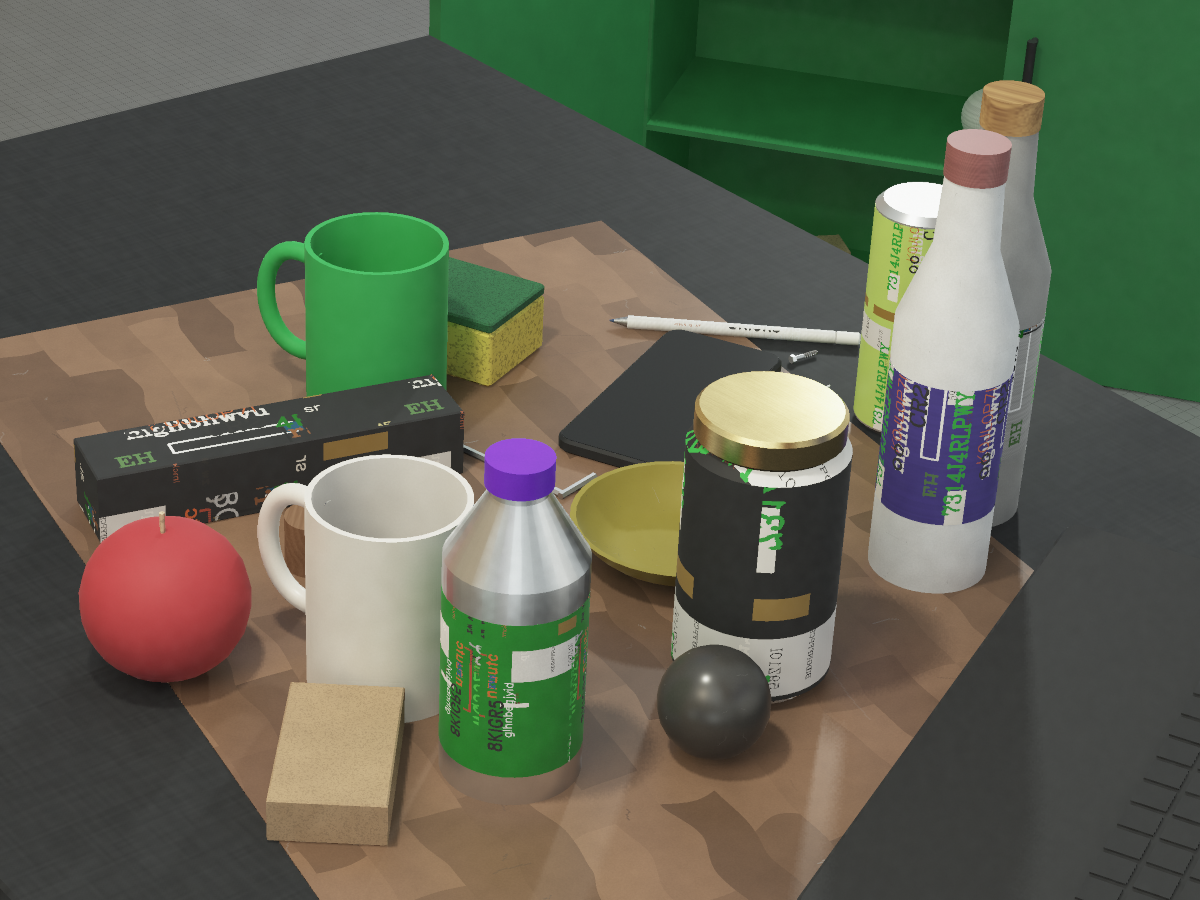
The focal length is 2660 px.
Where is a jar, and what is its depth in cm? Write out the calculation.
Position in the image: (764, 525)
Edge pixels: (747, 653), (777, 372)
Size in the image = sqrt((777 - 747)**2 + (653 - 372)**2) = 283 px
Real size ~ 12.9 cm
Depth = focal length * real size / size in the image = 2660 * 12.9 / 283 = 121.3 cm
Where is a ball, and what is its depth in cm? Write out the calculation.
Position in the image: (714, 702)
Edge pixels: (673, 661), (753, 742)
Size in the image = sqrt((753 - 673)**2 + (742 - 661)**2) = 114 px
Real size ~ 5.0 cm
Depth = focal length * real size / size in the image = 2660 * 5.0 / 114 = 116.7 cm
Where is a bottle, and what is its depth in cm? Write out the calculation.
Position in the image: (514, 635)
Edge pixels: (509, 804), (520, 438)
Size in the image = sqrt((520 - 509)**2 + (804 - 438)**2) = 366 px
Real size ~ 16.5 cm
Depth = focal length * real size / size in the image = 2660 * 16.5 / 366 = 119.9 cm
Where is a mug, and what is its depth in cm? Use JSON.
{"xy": [365, 307], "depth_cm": 139.2}
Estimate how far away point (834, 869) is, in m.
1.118
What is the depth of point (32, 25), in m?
3.903
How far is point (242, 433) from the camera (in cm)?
135.9
